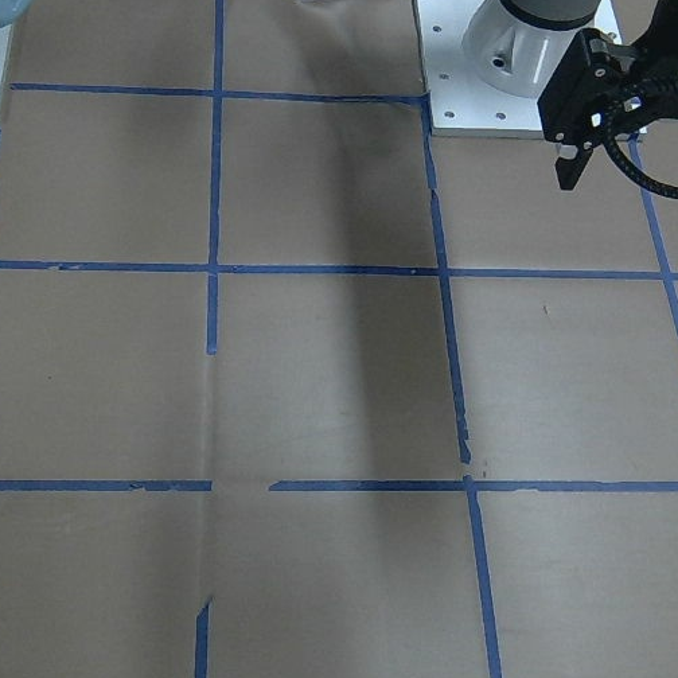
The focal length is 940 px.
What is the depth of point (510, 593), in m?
0.817
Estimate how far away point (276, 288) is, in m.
0.956
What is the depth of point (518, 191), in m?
1.040
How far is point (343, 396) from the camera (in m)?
0.904
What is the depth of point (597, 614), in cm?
80.9
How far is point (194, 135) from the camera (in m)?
1.053
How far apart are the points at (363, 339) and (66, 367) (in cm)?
29.4
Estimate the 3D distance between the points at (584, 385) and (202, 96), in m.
0.538
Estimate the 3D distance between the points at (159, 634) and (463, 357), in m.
0.395
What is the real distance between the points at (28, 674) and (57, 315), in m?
0.345
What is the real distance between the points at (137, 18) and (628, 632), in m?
0.876
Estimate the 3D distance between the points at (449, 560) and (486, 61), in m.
0.589
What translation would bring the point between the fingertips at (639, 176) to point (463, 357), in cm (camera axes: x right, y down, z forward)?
-3.7, 11.4, 36.6
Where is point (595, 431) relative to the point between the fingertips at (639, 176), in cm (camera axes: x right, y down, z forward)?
8.2, 18.4, 32.9
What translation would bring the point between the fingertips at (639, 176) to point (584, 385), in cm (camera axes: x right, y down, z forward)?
7.9, 14.1, 35.3
